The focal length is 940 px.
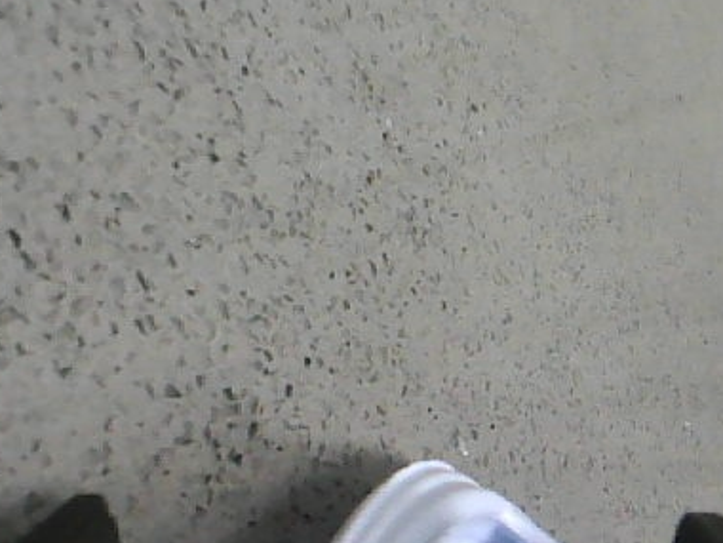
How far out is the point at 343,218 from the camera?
0.637 feet

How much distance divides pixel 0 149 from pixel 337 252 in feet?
0.243

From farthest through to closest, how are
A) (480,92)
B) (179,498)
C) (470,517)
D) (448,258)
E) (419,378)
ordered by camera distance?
(480,92) → (448,258) → (419,378) → (470,517) → (179,498)

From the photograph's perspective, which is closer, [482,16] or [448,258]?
[448,258]

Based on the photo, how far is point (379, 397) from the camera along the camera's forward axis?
19.3 cm

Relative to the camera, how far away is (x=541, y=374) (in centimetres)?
25.5

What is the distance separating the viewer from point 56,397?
131 mm

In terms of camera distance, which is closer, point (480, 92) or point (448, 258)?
point (448, 258)

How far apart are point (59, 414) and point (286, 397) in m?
0.047

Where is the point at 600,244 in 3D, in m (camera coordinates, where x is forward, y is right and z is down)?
(0.307, 0.079, -0.009)

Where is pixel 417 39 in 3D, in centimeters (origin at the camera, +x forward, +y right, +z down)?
(23.3, 1.4, -5.7)

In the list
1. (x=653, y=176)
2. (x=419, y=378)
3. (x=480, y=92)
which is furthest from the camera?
(x=653, y=176)

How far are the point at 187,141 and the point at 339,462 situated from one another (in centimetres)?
6.6

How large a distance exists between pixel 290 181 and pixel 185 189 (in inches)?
1.10

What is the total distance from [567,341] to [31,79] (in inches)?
7.03

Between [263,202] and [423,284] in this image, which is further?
[423,284]

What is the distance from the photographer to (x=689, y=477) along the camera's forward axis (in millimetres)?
337

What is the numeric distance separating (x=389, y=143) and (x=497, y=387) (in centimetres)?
6.8

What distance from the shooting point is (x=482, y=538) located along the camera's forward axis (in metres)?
0.171

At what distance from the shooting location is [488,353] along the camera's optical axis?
0.233m

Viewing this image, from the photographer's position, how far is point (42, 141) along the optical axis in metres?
0.138

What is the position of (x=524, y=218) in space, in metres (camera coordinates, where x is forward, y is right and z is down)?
(0.264, 0.046, -0.015)

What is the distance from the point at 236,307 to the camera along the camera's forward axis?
0.163 meters
